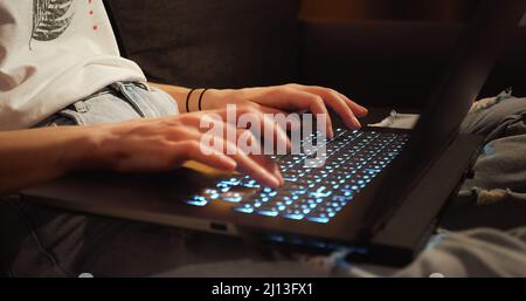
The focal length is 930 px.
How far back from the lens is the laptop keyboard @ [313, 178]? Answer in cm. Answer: 111.1 cm
